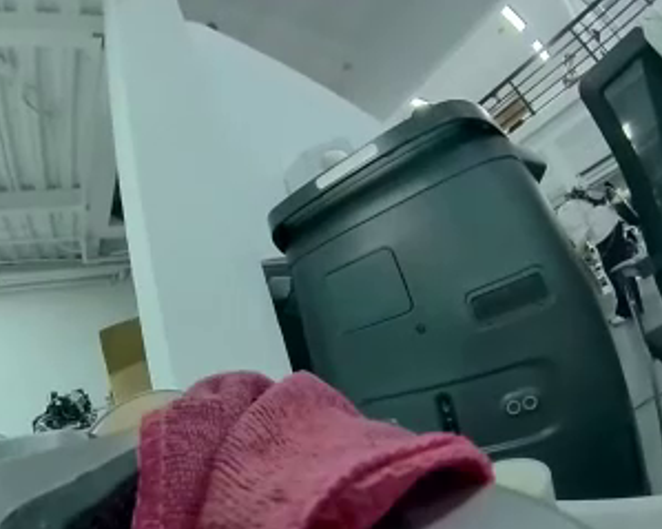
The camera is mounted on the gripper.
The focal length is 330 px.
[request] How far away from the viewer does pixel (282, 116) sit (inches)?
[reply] about 91.1 inches
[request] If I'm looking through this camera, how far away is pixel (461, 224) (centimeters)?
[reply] about 56.0 centimeters
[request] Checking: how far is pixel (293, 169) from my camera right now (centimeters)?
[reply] about 201.1 centimeters
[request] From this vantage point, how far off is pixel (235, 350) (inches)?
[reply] about 23.3 inches
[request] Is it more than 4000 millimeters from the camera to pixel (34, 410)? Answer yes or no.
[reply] no
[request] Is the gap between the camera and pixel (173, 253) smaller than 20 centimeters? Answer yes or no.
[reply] no
